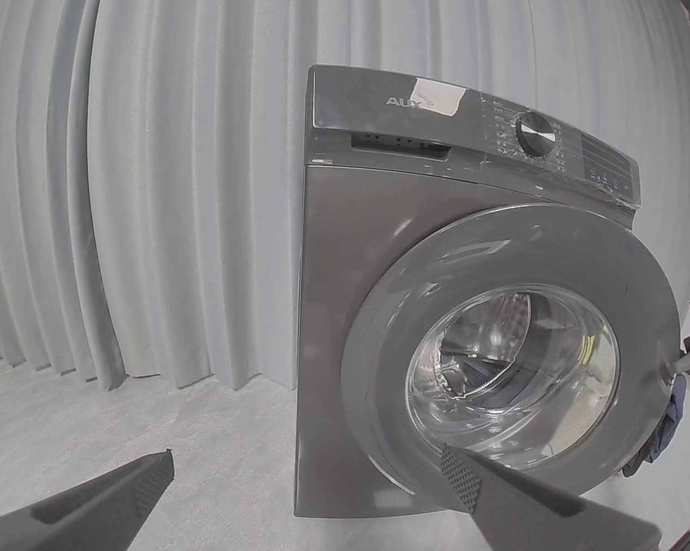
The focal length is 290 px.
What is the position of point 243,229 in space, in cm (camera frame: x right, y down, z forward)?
(-30.7, -14.8, 84.5)

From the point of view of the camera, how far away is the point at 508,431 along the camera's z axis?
1.609 feet

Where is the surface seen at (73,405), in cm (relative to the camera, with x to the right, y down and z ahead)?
(-96.3, 44.6, 67.4)

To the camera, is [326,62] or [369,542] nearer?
[369,542]

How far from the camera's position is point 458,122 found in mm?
325

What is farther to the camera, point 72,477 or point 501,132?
point 72,477

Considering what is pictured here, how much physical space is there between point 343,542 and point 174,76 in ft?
4.301

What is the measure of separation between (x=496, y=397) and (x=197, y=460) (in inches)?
29.83

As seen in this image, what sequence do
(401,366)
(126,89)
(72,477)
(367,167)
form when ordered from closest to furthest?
(367,167)
(401,366)
(72,477)
(126,89)

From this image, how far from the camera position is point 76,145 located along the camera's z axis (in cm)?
60.6

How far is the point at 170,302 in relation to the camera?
0.817m

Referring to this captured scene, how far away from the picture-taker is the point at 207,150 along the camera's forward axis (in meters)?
0.746

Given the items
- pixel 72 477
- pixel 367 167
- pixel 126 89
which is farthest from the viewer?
pixel 126 89

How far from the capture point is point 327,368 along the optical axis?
1.297ft

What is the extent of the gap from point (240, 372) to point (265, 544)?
23.40 inches

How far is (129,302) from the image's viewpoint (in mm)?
822

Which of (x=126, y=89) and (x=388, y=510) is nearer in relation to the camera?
(x=388, y=510)

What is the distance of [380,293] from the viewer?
348mm

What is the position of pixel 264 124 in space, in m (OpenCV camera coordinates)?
(-0.221, -0.446, 0.770)

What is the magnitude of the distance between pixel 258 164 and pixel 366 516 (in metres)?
0.977

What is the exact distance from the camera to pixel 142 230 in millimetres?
769

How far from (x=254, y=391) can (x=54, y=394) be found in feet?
2.698

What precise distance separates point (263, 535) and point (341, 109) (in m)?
0.785
